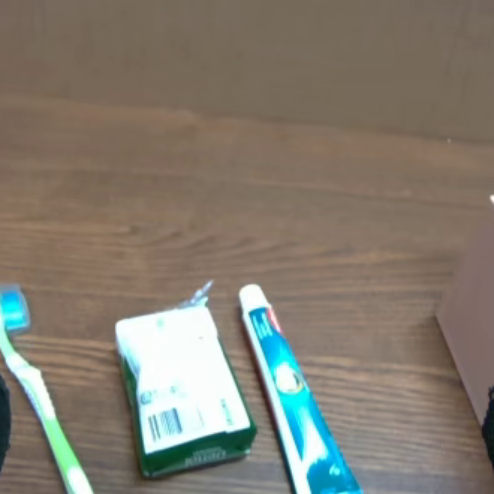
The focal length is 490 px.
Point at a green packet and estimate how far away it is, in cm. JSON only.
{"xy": [195, 428], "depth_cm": 23.0}
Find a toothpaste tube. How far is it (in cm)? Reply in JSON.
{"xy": [307, 442], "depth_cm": 24.6}
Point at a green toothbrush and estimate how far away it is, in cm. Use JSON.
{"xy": [5, 304], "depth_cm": 30.3}
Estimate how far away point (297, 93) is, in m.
0.583
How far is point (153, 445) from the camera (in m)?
0.223
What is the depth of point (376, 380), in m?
0.299
